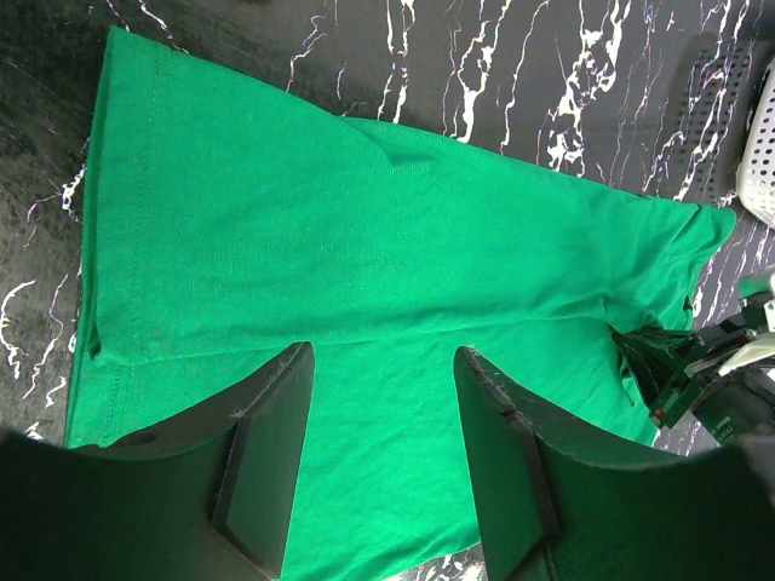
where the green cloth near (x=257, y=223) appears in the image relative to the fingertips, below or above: above
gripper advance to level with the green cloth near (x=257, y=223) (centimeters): 9.0
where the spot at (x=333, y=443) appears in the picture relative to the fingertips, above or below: below
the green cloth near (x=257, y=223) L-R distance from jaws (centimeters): left by 6.2
